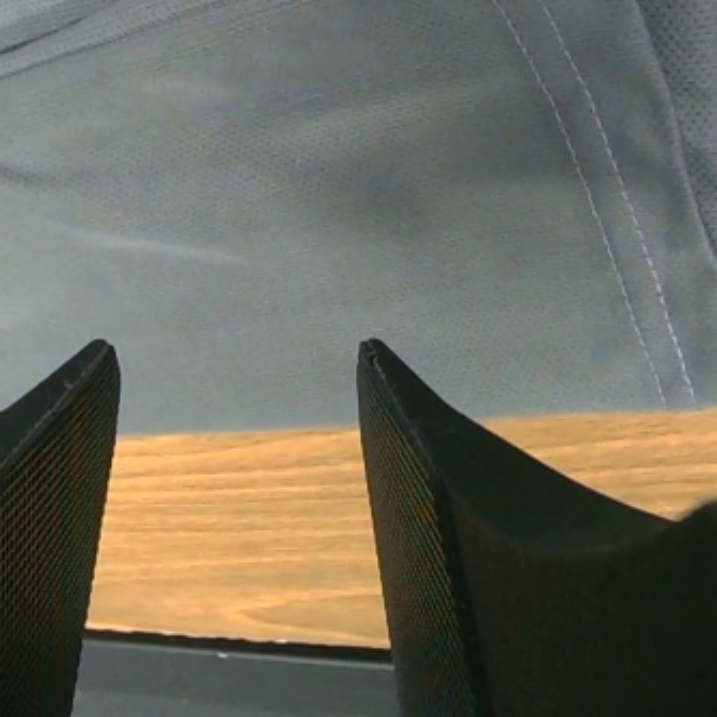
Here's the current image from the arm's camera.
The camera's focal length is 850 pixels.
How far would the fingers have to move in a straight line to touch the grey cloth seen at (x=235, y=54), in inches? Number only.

2.5

